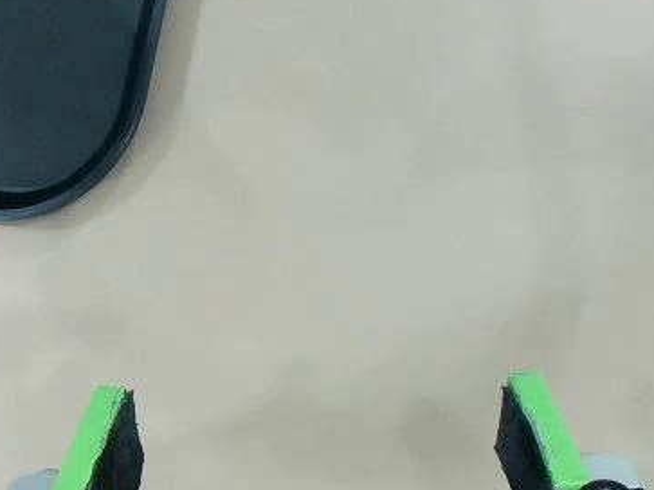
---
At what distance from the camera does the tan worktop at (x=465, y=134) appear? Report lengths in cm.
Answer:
Approx. 27.3 centimeters.
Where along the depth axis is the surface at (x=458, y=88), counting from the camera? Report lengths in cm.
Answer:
Approx. 27.6 centimeters.
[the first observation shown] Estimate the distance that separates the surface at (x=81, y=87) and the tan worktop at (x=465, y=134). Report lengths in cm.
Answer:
Approx. 17.0 centimeters.
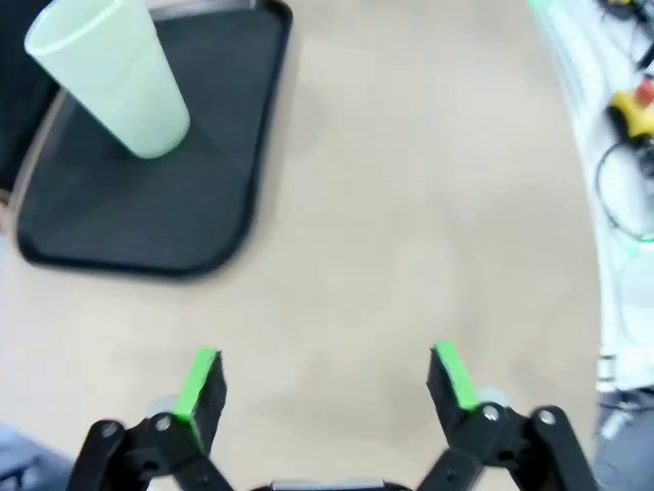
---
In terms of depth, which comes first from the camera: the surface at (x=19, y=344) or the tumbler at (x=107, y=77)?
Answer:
The tumbler at (x=107, y=77).
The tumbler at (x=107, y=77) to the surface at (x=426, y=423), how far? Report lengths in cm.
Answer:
Approx. 32.7 centimeters.
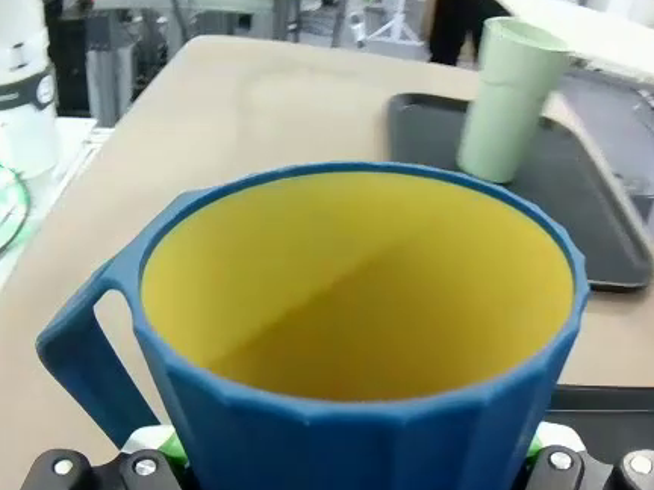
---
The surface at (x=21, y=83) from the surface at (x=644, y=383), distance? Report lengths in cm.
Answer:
Approx. 76.7 centimeters.
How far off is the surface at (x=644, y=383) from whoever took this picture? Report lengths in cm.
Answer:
Approx. 37.2 centimeters.
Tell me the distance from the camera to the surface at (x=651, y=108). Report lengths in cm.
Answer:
Approx. 322.1 centimeters.
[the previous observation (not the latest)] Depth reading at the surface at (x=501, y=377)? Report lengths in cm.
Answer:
Approx. 24.9 centimeters.
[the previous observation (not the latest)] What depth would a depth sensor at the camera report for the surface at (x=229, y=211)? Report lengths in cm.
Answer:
Approx. 28.8 centimeters.
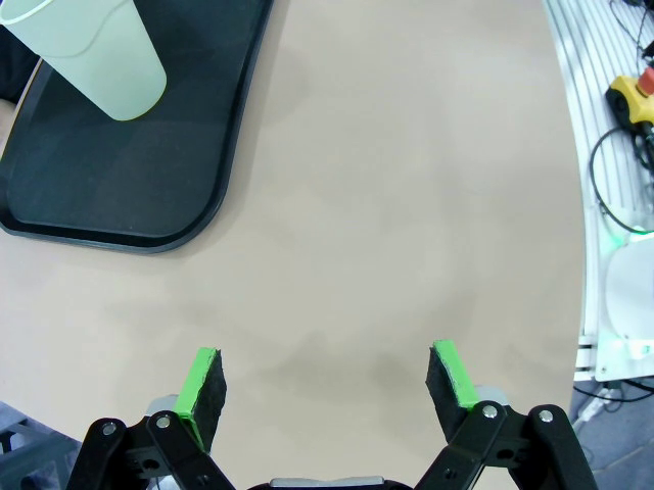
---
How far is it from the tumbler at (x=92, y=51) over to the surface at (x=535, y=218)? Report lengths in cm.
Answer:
Approx. 35.7 centimeters.
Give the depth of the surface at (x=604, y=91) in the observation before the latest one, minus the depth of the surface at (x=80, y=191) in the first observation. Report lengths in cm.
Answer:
302.4 centimeters.
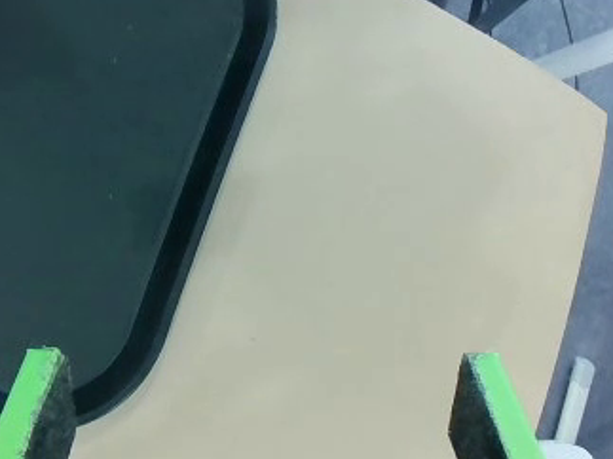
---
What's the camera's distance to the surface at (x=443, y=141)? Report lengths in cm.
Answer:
Approx. 38.0 centimeters.
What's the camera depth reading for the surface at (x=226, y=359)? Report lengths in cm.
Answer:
Approx. 33.0 centimeters.
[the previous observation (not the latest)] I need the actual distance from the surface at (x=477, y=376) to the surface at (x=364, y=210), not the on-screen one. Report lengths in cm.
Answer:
Approx. 15.2 centimeters.
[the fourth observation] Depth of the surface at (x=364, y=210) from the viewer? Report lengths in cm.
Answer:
Approx. 27.3 centimeters.
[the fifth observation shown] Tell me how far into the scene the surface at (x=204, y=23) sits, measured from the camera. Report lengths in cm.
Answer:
Approx. 32.8 centimeters.
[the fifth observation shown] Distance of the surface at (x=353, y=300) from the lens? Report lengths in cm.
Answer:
Approx. 35.6 centimeters.
